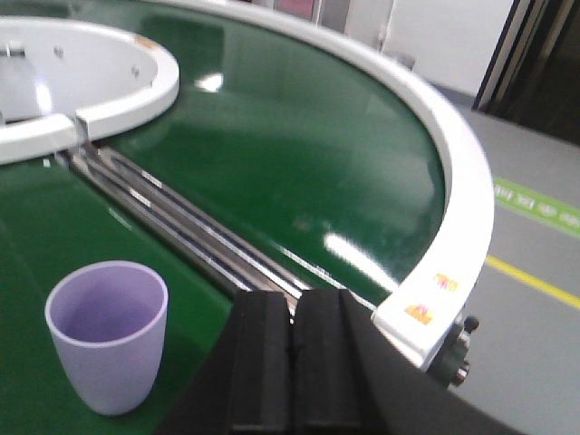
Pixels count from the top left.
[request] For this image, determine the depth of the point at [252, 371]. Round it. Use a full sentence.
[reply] In this image, the depth of the point at [252, 371] is roughly 8 centimetres.
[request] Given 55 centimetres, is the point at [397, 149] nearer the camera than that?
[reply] no
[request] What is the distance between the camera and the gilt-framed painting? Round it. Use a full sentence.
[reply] I'd need a view that shows the gilt-framed painting, and this one doesn't.
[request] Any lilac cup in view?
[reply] yes
